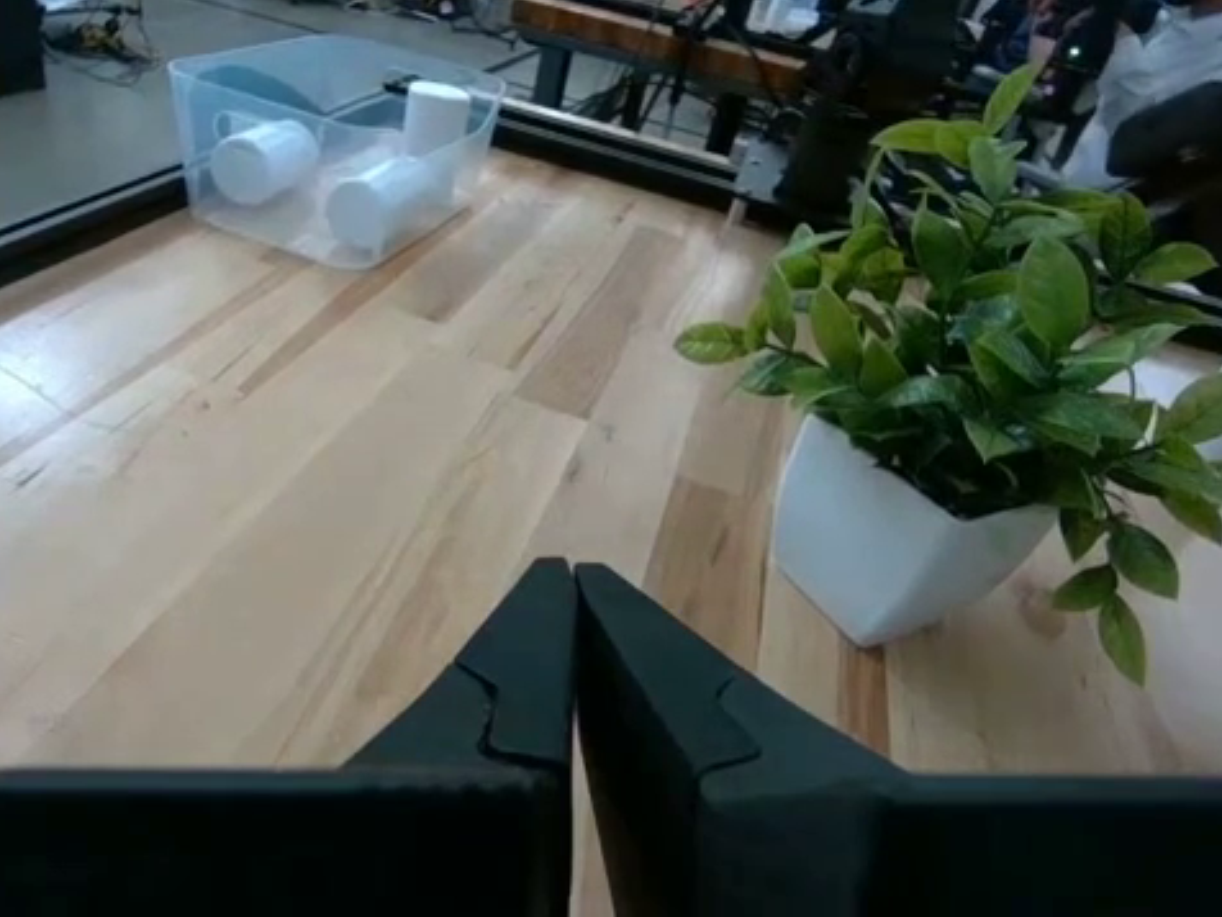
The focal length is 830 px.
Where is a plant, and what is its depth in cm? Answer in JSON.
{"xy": [956, 376], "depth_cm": 23.1}
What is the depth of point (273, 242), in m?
0.49
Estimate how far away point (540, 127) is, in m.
0.76
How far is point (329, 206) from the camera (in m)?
0.47
